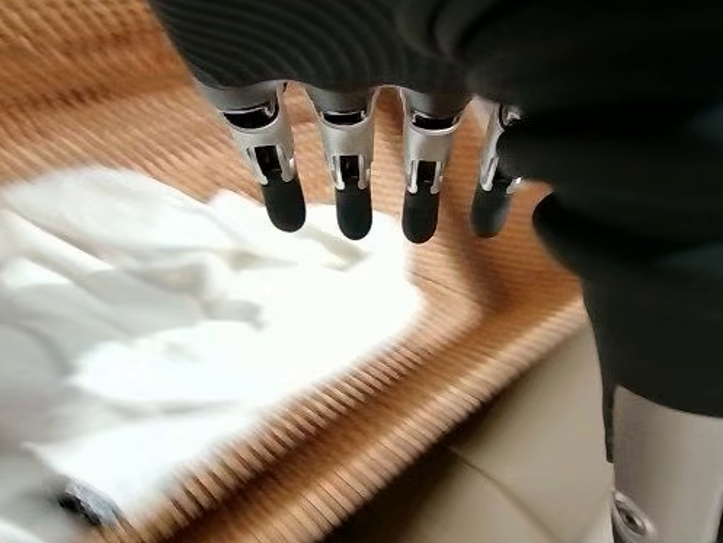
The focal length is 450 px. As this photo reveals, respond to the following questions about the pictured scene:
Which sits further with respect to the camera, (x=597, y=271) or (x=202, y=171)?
(x=202, y=171)

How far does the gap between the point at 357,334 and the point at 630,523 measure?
0.261 metres

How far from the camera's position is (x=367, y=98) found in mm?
140

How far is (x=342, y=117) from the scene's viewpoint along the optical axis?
144 millimetres

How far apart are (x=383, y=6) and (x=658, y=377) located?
0.063m

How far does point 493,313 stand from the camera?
39.8 cm

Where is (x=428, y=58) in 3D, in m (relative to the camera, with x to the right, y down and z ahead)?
(0.011, -0.033, 0.078)

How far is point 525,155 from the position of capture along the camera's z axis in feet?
0.205

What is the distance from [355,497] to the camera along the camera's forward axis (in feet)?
0.774

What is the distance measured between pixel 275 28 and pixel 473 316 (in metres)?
0.348

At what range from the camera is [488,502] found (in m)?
0.274

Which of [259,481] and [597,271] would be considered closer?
[597,271]

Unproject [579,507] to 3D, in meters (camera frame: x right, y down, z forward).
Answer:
(0.143, 0.154, 0.281)

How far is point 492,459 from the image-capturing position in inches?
11.58

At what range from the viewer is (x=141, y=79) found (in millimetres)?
322

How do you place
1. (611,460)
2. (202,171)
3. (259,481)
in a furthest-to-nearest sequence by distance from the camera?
(202,171) → (259,481) → (611,460)

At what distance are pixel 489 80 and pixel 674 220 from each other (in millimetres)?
29

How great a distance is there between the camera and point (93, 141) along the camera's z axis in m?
0.318

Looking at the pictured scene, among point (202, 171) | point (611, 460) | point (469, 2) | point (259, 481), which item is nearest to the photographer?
point (469, 2)

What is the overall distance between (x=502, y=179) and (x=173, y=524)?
239mm

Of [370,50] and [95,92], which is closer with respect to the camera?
[370,50]

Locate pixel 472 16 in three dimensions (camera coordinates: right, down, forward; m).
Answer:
(0.013, -0.029, 0.057)

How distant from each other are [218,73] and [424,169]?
0.282ft
